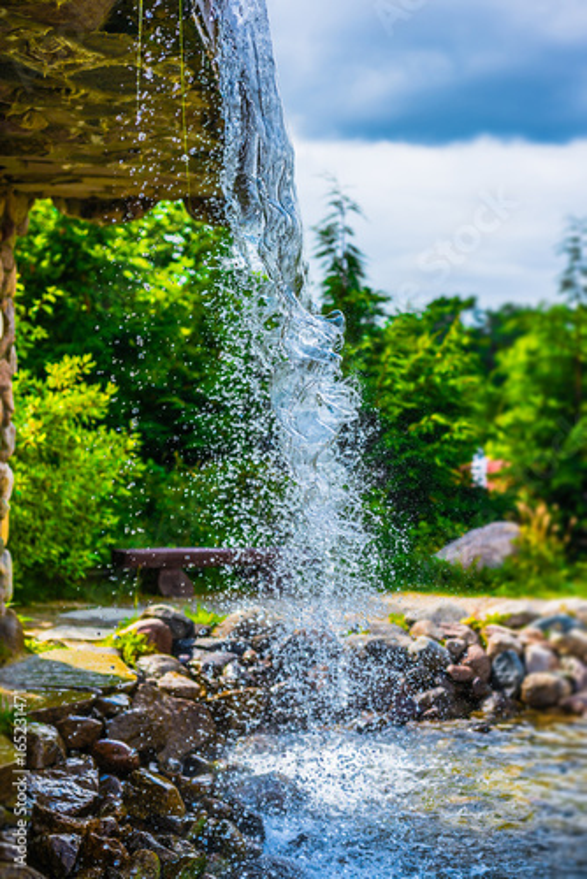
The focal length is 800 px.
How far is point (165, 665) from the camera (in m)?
4.11
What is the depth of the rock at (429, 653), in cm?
409.0
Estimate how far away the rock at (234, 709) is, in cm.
399.2
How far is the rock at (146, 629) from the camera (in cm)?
455.9
